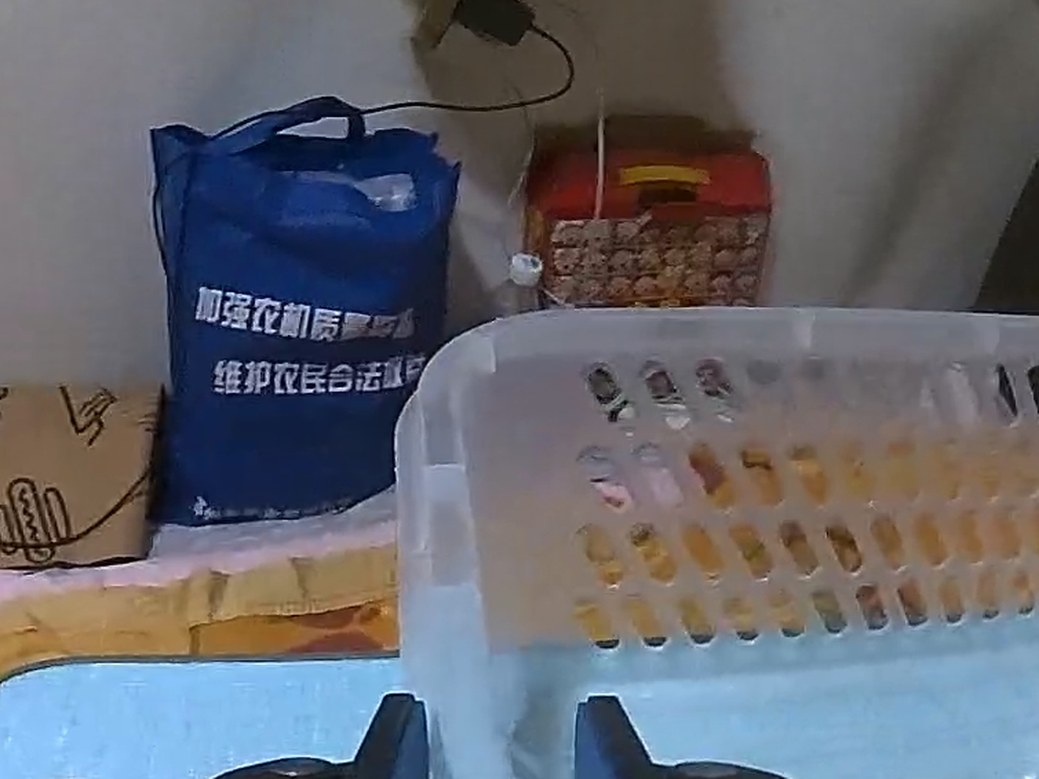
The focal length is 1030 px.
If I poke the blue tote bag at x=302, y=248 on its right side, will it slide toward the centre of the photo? No
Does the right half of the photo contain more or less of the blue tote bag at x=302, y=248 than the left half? Less
